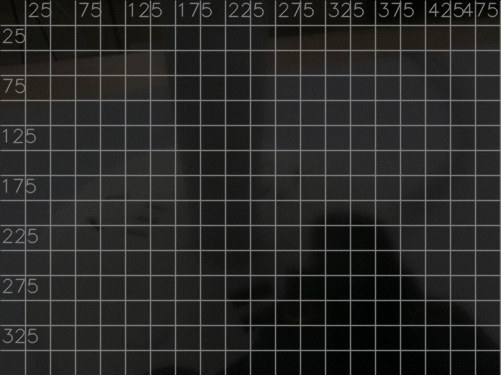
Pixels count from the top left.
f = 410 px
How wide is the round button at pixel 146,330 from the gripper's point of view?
About 0.012 meters, judging by the image.
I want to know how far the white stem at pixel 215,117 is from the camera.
0.092 meters from the camera.
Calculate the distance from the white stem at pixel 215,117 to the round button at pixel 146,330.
Estimated: 0.058 meters.
